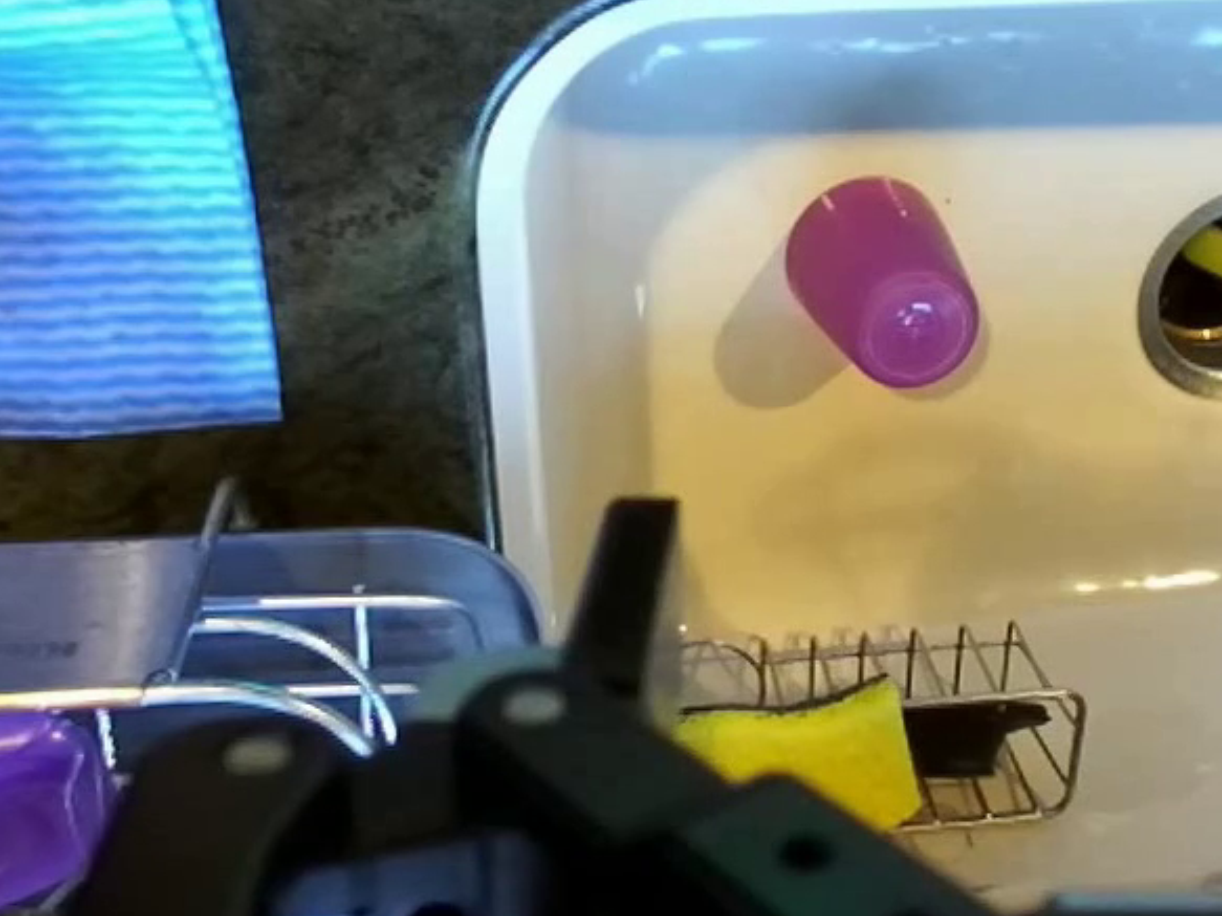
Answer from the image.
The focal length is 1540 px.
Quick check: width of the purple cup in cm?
7.2 centimeters
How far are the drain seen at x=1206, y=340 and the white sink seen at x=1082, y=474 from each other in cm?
9.2 centimeters
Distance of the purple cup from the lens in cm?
64.0 centimeters
